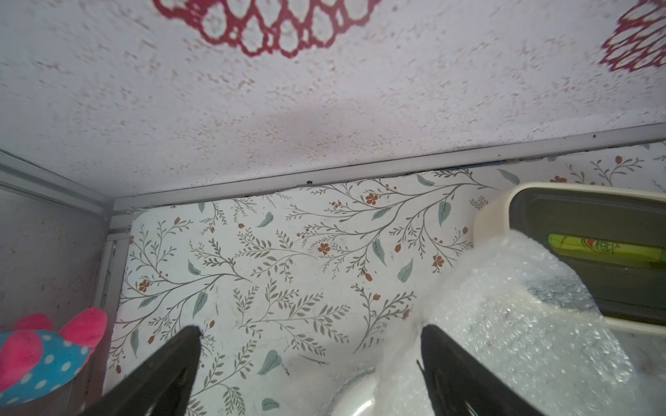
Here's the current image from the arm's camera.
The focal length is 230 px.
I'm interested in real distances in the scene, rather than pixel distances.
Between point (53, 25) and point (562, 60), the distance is 41.1 centimeters.
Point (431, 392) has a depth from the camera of 8.7 centimeters.
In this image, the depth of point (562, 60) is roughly 21.9 centimeters.
